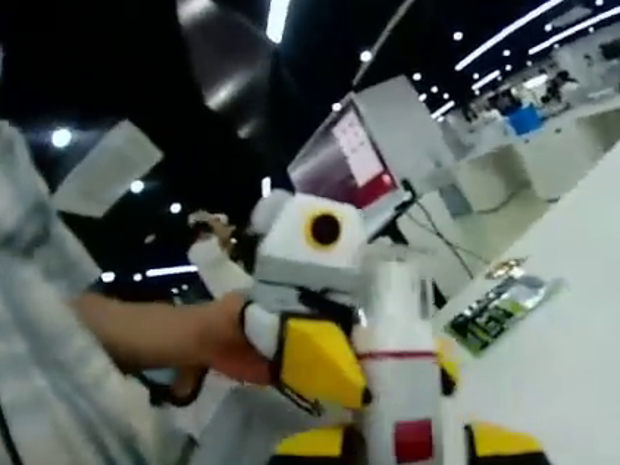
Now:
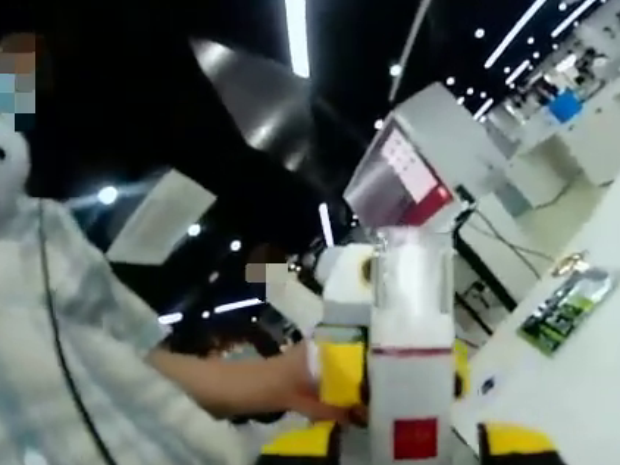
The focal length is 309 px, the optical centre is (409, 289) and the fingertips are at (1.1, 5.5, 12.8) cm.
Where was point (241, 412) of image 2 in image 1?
[149, 364]
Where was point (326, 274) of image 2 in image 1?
[266, 226]
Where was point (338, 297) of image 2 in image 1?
[278, 252]
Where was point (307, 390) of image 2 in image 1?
[230, 350]
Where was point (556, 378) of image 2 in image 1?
[484, 377]
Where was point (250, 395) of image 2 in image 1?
[159, 345]
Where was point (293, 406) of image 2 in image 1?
[211, 363]
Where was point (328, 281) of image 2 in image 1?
[267, 235]
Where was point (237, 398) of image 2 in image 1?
[146, 347]
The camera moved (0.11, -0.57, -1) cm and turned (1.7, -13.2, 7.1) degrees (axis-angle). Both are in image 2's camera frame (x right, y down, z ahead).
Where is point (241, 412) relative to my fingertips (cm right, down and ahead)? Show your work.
Same point in image 1: (149, 364)
Lens distortion: too large to triangulate
Depth by eye ~ 26.3 cm
Right of the camera ~ -17.2 cm
Down from the camera ~ 12.6 cm
From the fingertips = (right, down, depth) - fingertips = (-17.2, 12.6, 26.3) - (1.1, 5.5, 12.8) = (-18.3, 7.1, 13.5) cm
Between the fingers? no
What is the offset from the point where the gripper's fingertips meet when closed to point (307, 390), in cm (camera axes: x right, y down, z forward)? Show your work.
Same point in image 1: (230, 350)
Lens distortion: too large to triangulate
Depth by eye ~ 24.9 cm
Right of the camera ~ -8.9 cm
Down from the camera ~ 8.9 cm
From the fingertips = (right, down, depth) - fingertips = (-8.9, 8.9, 24.9) - (1.1, 5.5, 12.8) = (-10.0, 3.4, 12.1) cm
Between the fingers? no
